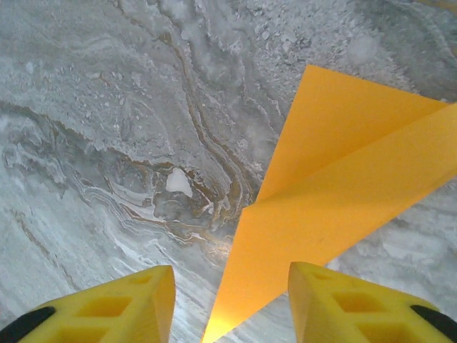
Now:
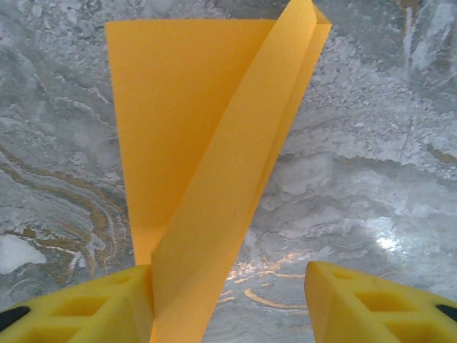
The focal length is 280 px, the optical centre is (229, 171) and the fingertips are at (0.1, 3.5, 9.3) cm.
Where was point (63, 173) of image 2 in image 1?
[228, 148]
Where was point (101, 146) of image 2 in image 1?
[260, 142]
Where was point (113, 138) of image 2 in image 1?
[271, 141]
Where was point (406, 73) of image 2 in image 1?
out of view
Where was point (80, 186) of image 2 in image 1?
[234, 161]
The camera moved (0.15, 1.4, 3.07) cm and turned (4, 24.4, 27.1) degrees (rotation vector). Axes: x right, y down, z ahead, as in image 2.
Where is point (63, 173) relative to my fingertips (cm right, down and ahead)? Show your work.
In image 1: (228, 148)
Lens distortion: small
Corrected for the turn = (228, 148) rotated by (-4, -24.4, -27.1) degrees = (99, 199)
Shift in x = 99 - 63 = 36 px
Pixels from centre = 99 - 229 = -130 px
Depth = (focal length * move right - pixels from centre * move ahead) / shift = (280 * 0.15 - (-130) * 3.07) / 36 = (42 - (-399.1)) / 36 = 441.1 / 36 = 12.3 cm
Right of the camera = (x - centre x) * depth / focal length = (63 - 229) * 12.3 / 280 = -7.3 cm
Down from the camera = (y - centre y) * depth / focal length = (173 - 171) * 12.3 / 280 = 0.1 cm
From the fingertips = (right, down, depth) - fingertips = (-7.3, 0.1, 12.3) - (0.1, 3.5, 9.3) = (-7.4, -3.4, 3.0) cm
Would closing now pinch that exact spot? no
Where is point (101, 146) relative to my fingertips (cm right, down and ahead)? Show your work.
In image 1: (260, 142)
Lens distortion: small
Corrected for the turn = (260, 142) rotated by (-4, -24.4, -27.1) degrees = (129, 178)
Shift in y = 178 - 146 = 32 px
Pixels from centre = 178 - 171 = 7 px
Depth = (focal length * move down - pixels from centre * move ahead) / shift = (280 * 1.4 - 7 * 3.07) / 32 = (392 - 21.49) / 32 = 370.51 / 32 = 11.6 cm
Right of the camera = (x - centre x) * depth / focal length = (101 - 229) * 11.6 / 280 = -5.3 cm
Down from the camera = (y - centre y) * depth / focal length = (146 - 171) * 11.6 / 280 = -1.0 cm
From the fingertips = (right, down, depth) - fingertips = (-5.3, -1.0, 11.6) - (0.1, 3.5, 9.3) = (-5.4, -4.5, 2.3) cm
Would closing now pinch that exact spot? no
